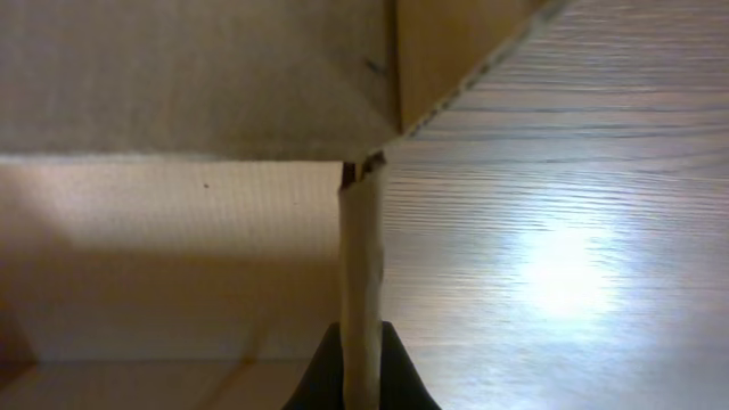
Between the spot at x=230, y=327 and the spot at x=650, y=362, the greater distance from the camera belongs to the spot at x=650, y=362.
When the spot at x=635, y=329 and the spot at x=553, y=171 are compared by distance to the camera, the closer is the spot at x=553, y=171.
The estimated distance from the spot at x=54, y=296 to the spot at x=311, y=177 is 0.139 m.
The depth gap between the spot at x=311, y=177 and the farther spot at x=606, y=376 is 0.068 m.
